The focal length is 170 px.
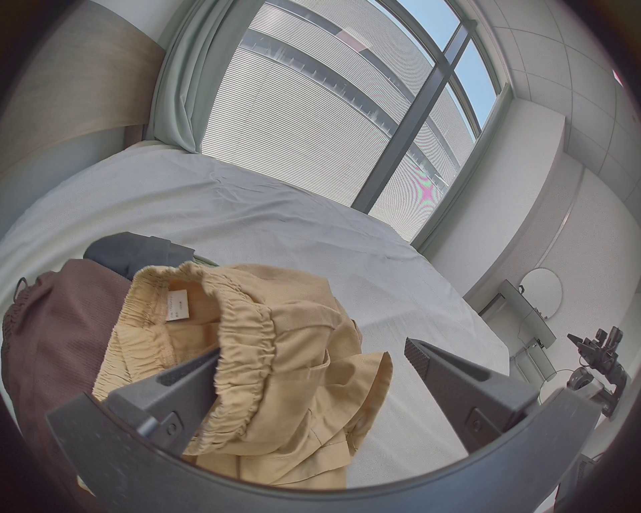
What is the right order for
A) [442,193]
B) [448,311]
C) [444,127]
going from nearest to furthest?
1. [448,311]
2. [444,127]
3. [442,193]

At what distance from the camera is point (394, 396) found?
0.705 ft

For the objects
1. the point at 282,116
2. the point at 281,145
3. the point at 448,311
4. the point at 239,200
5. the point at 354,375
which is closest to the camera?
the point at 354,375

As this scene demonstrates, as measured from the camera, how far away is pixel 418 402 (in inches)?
8.62

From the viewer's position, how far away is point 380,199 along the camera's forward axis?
1453mm

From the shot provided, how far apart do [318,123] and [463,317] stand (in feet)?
4.471

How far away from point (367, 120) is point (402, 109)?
0.384m

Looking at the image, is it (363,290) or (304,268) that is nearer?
(304,268)

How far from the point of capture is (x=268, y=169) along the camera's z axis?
3.341 ft

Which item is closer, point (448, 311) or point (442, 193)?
point (448, 311)

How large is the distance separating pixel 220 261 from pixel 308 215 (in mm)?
460

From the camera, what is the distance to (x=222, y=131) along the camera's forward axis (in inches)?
29.50

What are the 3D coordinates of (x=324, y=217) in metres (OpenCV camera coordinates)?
(0.017, -0.176, 0.761)

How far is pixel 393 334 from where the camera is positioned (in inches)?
13.27

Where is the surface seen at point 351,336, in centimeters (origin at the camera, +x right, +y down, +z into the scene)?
(3.9, 10.0, 20.6)

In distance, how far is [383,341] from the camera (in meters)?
0.306

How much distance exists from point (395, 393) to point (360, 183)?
1489 mm

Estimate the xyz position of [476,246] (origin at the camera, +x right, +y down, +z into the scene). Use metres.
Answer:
(1.725, -0.110, 1.492)

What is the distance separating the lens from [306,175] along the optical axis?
3.810 feet

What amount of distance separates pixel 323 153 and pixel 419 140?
2.918 ft

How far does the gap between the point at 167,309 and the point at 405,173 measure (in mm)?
1729

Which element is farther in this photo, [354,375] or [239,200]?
[239,200]

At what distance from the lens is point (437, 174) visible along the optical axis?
4.925 ft
